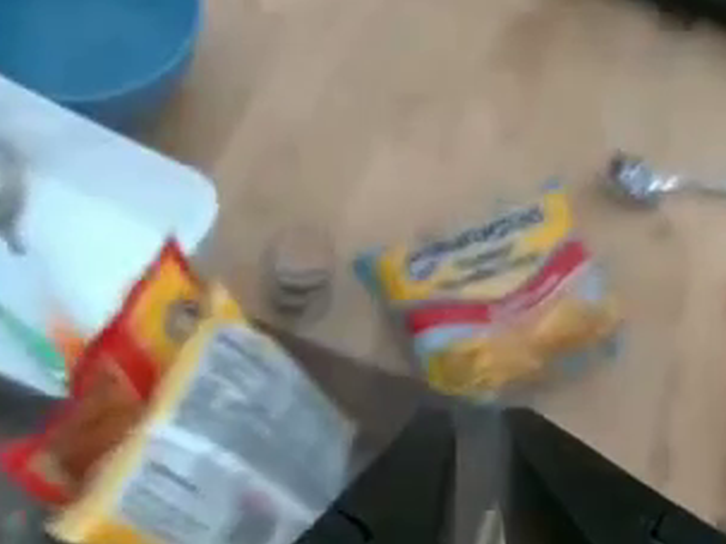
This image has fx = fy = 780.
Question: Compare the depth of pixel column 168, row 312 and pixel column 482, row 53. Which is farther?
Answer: Of pixel column 168, row 312 and pixel column 482, row 53, the one farther from the camera is pixel column 482, row 53.

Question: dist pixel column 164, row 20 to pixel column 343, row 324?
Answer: The straight-line distance between pixel column 164, row 20 and pixel column 343, row 324 is 0.236 metres.

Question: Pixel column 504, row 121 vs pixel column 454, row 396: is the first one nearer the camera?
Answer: no

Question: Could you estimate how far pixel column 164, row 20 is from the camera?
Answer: Looking through the camera, pixel column 164, row 20 is about 0.524 metres away.

